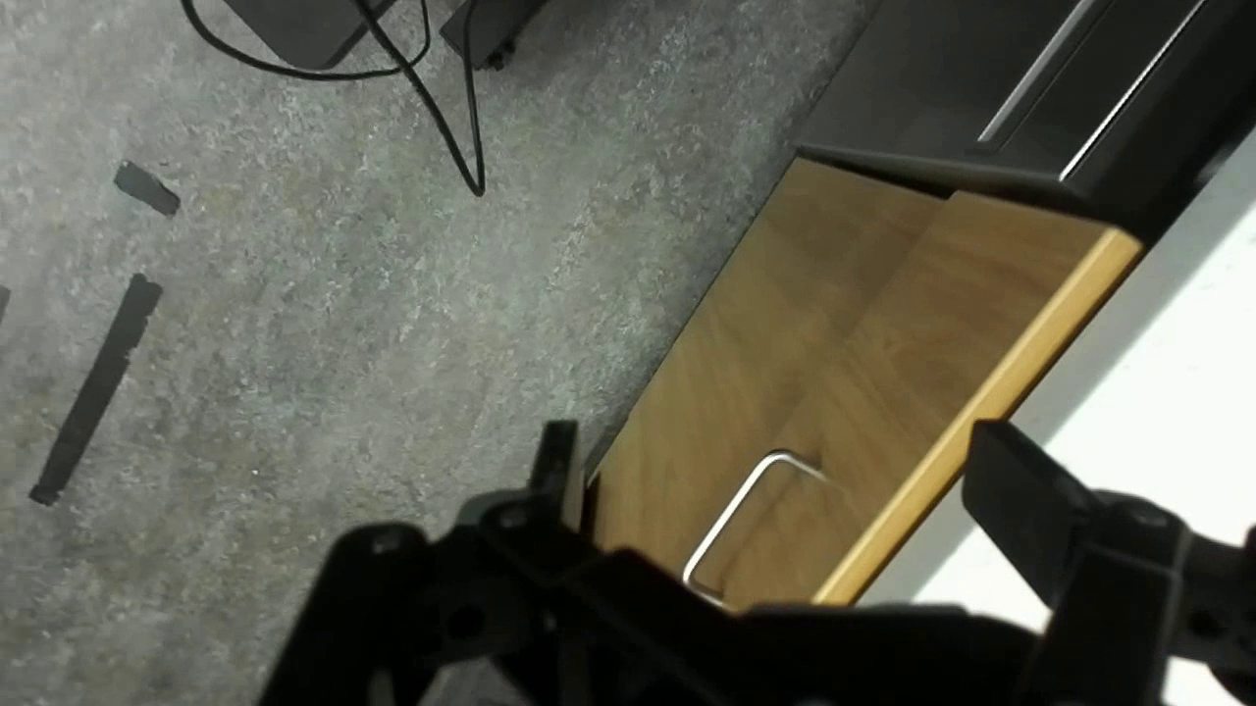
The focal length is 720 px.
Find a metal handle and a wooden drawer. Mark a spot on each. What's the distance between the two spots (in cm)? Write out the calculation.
Metal handle: pixel (778, 457), depth ≈ 41.8 cm
Wooden drawer: pixel (896, 305), depth ≈ 42.9 cm
Difference in the image plane ≈ 11.5 cm
Depth difference = 42.9 − 41.8 = 1.1 cm
Straight-line distance = √(difference in the image plane² + depth difference²) = √(11.5² + 1.1²) = 11.6 cm
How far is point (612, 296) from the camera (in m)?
1.206
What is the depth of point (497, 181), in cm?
113.9
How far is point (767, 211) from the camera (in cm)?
99.4
